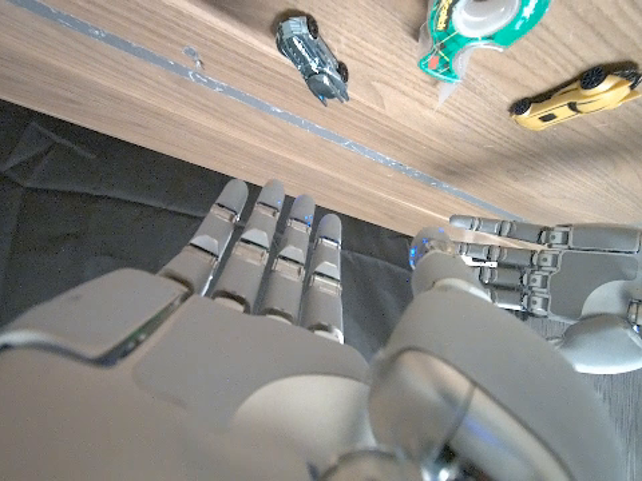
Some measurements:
(1) Would you say the tape roll near (475, 24) is behind the spot at pixel (606, 338), depth-wise, from the camera's view?
Solution: no
(2) Would you say the spot at pixel (379, 22) is behind the spot at pixel (340, 171), depth-wise, from the camera's view?
Solution: no
(3) Would you say the spot at pixel (357, 163) is behind the spot at pixel (253, 34), depth-wise, from the camera's view?
Solution: yes
